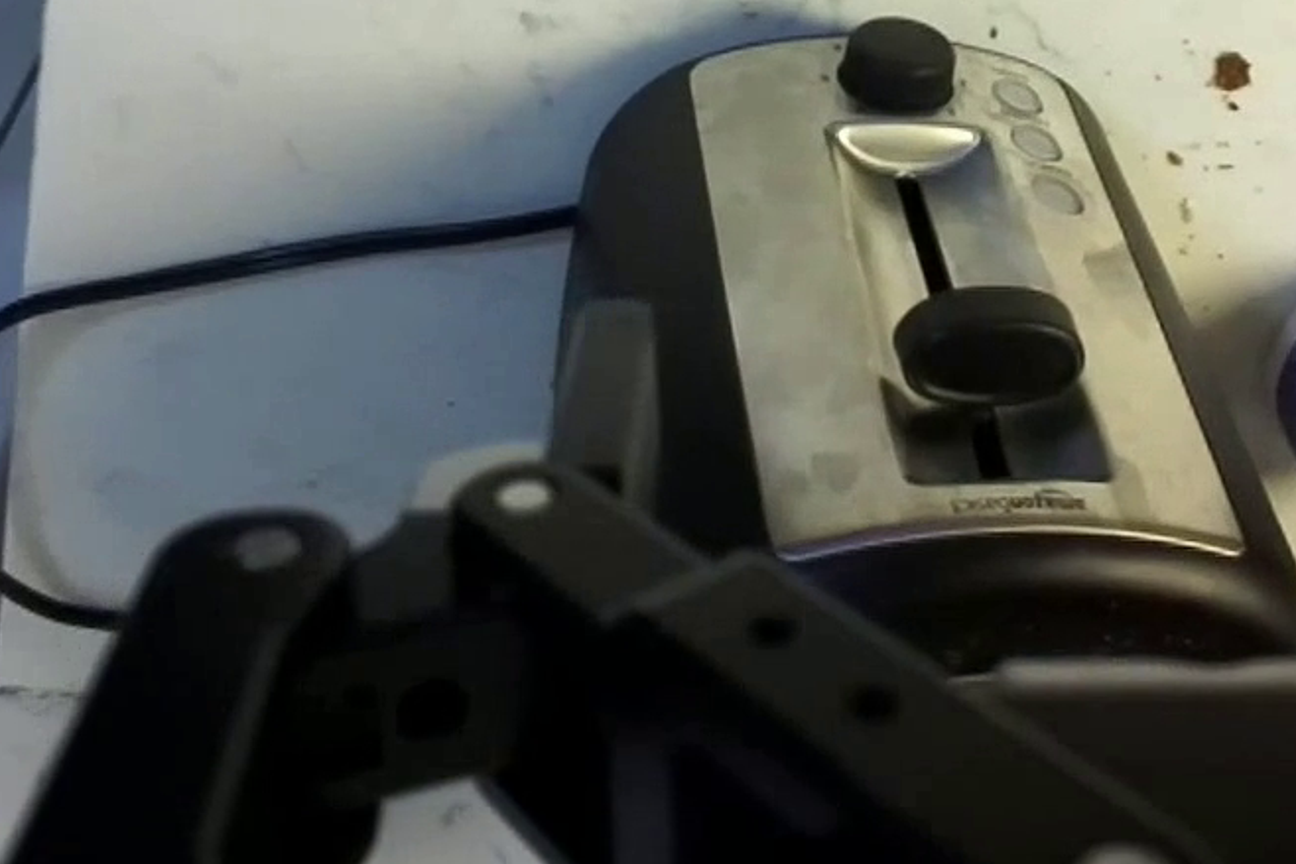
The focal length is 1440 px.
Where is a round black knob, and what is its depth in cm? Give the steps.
Pixel: (899, 63)
Endpoints: (842, 61), (956, 69)
Apparent span = √((956 − 842)² + (69 − 61)²) = 114 px
Real span ≈ 2.8 cm
Depth = focal length × real span / apparent span = 1440 × 2.8 / 114 = 35.4 cm
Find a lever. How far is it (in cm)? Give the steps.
Pixel: (993, 343)
Endpoints: (895, 346), (1082, 346)
Apparent span = 1082 − 895 = 187 px
Real span ≈ 3.6 cm
Depth = focal length × real span / apparent span = 1440 × 3.6 / 187 = 27.7 cm
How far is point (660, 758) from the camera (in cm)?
9.6
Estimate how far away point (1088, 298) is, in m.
0.310
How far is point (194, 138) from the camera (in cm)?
39.4
